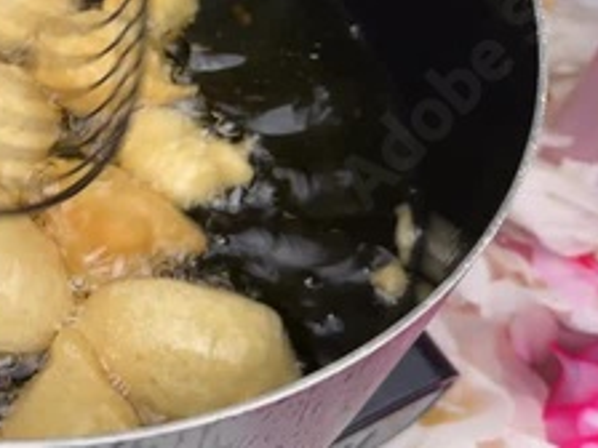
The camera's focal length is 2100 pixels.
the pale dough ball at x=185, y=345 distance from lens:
0.476m.
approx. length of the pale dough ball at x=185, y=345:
0.052m.
